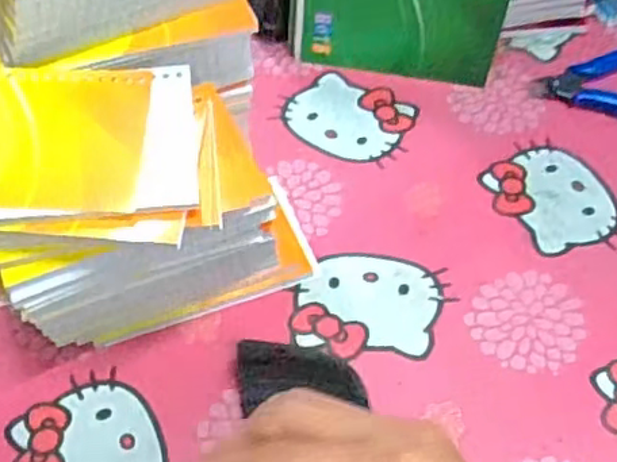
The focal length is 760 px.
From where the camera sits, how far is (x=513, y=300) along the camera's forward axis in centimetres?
44.5

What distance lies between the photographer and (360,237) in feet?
1.539

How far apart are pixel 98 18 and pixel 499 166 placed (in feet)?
0.879

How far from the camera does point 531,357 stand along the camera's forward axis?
42.5cm

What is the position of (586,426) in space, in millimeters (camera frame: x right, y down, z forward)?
(146, 103, 402)

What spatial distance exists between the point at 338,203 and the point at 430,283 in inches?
3.07

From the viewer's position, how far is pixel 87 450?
0.378 meters

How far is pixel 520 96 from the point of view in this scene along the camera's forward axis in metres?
0.543

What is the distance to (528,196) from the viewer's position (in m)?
0.490

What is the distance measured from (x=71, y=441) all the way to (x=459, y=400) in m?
0.204

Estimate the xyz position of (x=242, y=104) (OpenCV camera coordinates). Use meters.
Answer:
(-0.039, -0.073, 0.450)

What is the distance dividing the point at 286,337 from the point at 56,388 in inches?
5.00

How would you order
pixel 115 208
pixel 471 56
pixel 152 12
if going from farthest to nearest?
pixel 471 56 → pixel 152 12 → pixel 115 208

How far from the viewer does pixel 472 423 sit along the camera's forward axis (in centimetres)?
39.9

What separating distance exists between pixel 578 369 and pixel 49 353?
290 millimetres

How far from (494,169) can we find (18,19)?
0.301 m

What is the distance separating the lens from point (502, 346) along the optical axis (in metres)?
0.427

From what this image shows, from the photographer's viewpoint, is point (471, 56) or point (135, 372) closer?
point (135, 372)

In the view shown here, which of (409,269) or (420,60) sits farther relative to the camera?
(420,60)

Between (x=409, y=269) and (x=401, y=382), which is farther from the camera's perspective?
(x=409, y=269)

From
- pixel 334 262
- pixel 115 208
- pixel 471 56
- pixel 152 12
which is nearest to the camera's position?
pixel 115 208

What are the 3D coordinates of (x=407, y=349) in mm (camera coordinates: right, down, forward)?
(55, 66, 424)

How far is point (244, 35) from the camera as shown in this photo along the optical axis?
1.357 ft
